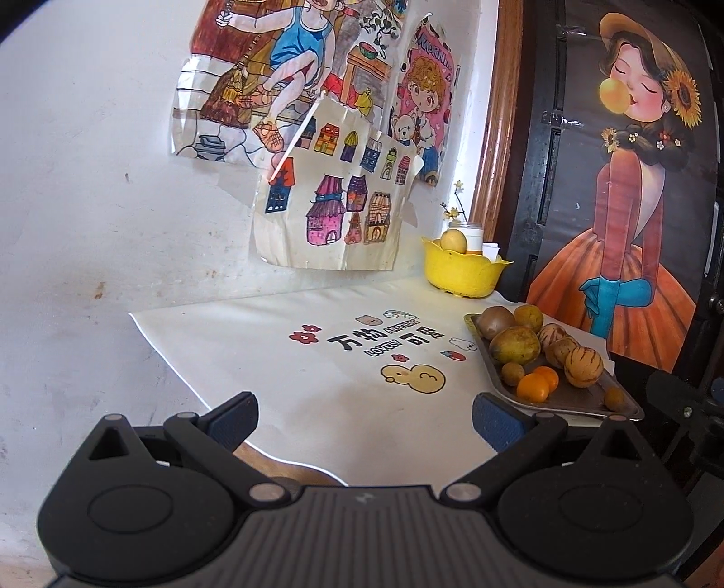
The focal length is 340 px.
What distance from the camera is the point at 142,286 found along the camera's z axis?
0.313 m

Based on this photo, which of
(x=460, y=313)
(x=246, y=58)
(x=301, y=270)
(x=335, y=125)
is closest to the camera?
(x=246, y=58)

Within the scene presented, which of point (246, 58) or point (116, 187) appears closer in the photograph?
point (116, 187)

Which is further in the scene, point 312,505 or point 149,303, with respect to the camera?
point 149,303

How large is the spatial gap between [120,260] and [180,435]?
0.306 m

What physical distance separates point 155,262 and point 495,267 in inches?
24.35

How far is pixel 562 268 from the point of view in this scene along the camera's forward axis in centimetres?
89.7

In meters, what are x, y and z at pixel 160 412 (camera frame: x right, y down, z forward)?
(-0.267, 0.128, 0.367)

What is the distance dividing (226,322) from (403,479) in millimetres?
254

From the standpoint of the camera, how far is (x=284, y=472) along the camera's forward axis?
0.182 meters

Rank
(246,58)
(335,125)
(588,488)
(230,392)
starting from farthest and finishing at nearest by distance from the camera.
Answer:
(335,125) → (246,58) → (230,392) → (588,488)

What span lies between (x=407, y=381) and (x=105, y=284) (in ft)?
1.081

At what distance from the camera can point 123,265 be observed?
0.287 meters

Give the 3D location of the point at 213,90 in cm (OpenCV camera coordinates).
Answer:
(-17.0, -25.1, 28.6)

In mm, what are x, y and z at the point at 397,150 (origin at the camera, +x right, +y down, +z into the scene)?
(62, -313, 587)

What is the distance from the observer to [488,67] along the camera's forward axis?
69.3cm

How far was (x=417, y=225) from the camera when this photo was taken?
2.479 ft

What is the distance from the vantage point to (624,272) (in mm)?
792

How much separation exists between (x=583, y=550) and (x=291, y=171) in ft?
1.552

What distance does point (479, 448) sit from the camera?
0.228 m

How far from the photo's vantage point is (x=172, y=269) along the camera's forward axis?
33.9cm

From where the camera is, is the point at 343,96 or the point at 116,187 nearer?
the point at 116,187

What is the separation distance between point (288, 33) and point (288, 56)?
35 millimetres
